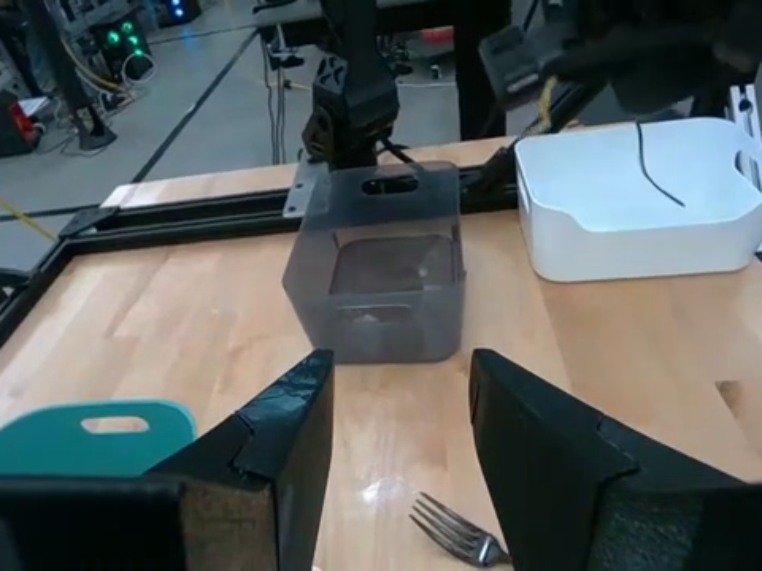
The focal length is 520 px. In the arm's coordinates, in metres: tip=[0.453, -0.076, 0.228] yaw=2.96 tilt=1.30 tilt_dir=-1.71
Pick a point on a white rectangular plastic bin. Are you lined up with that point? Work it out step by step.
White rectangular plastic bin: at (610, 230)
Going straight down, the gripper lands: below the picture
Gap right in the picture ≈ 0.176 m
Gap up in the picture ≈ 0.288 m
Picture right, in the arm's axes = (cos(yaw), sin(yaw)) = (cos(2.96), sin(2.96)) = (-0.984, 0.181)
Picture up, in the arm's axes = (-sin(yaw), cos(yaw)) = (-0.181, -0.984)
Move = gap right * picture right + gap up * picture up = 0.176 * (-0.984, 0.181) + 0.288 * (-0.181, -0.984) = (-0.225, -0.252) m
Goal = tip + move = (0.453, -0.076) + (-0.225, -0.252) = (0.228, -0.328) m
Length of the move = sqrt((-0.225)^2 + (-0.252)^2) = 0.338 m
Lined up (within 0.02 m)? 0.338 >= 0.02, so no
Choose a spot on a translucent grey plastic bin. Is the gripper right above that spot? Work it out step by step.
Translucent grey plastic bin: at (373, 275)
Going straight down, the gripper lands: below the picture
Gap right in the picture ≈ -0.023 m
Gap up in the picture ≈ 0.350 m
Picture right, in the arm's axes = (cos(yaw), sin(yaw)) = (cos(2.96), sin(2.96)) = (-0.984, 0.181)
Picture up, in the arm's axes = (-sin(yaw), cos(yaw)) = (-0.181, -0.984)
Move = gap right * picture right + gap up * picture up = -0.023 * (-0.984, 0.181) + 0.350 * (-0.181, -0.984) = (-0.041, -0.349) m
Goal = tip + move = (0.453, -0.076) + (-0.041, -0.349) = (0.412, -0.425) m
Length of the move = sqrt((-0.041)^2 + (-0.349)^2) = 0.351 m
Lined up (within 0.02 m)? 0.351 >= 0.02, so no
